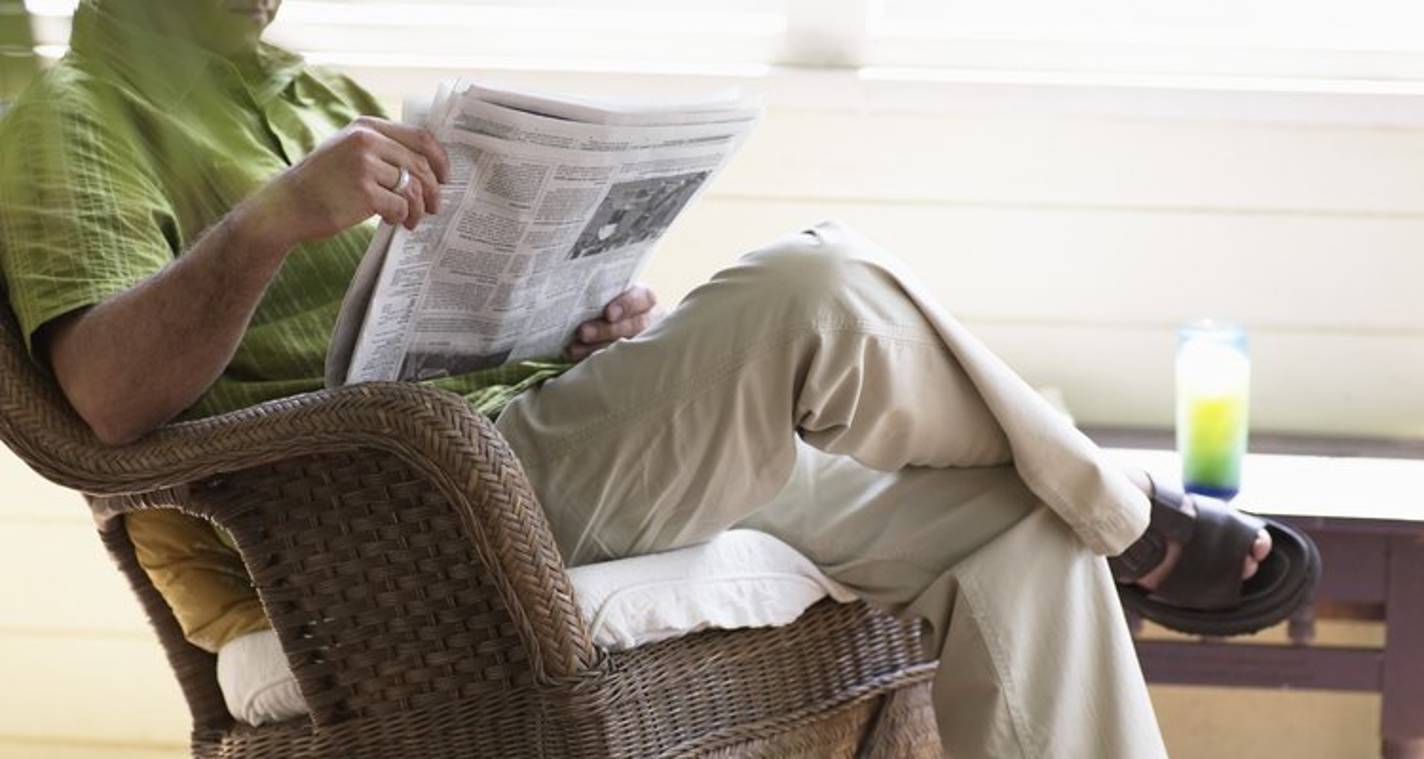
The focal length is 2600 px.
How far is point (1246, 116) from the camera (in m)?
3.118
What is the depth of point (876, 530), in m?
2.286
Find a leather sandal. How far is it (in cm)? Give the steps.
Location: (1216, 568)
Opposite edges: (1109, 558), (1318, 579)
Size in the image = √((1318 − 1109)² + (579 − 558)²) = 210 px
True size ≈ 19.5 cm
Depth = focal length × true size ÷ size in the image = 2600 × 19.5 ÷ 210 = 241.4 cm
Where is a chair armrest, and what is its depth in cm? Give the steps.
Location: (361, 528)
Opposite edges: (80, 441), (597, 649)
Size in the image = √((597 − 80)² + (649 − 441)²) = 557 px
True size ≈ 44.9 cm
Depth = focal length × true size ÷ size in the image = 2600 × 44.9 ÷ 557 = 209.6 cm
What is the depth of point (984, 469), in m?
2.276
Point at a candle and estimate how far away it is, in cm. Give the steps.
Location: (1212, 407)
Opposite edges: (1212, 321), (1214, 496)
Size in the image = √((1214 − 1212)² + (496 − 321)²) = 175 px
True size ≈ 18.4 cm
Depth = focal length × true size ÷ size in the image = 2600 × 18.4 ÷ 175 = 273.4 cm
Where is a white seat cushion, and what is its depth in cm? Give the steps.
Location: (606, 610)
Opposite edges: (219, 684), (834, 581)
Size in the image = √((834 − 219)² + (684 − 581)²) = 624 px
True size ≈ 52.4 cm
Depth = focal length × true size ÷ size in the image = 2600 × 52.4 ÷ 624 = 218.3 cm
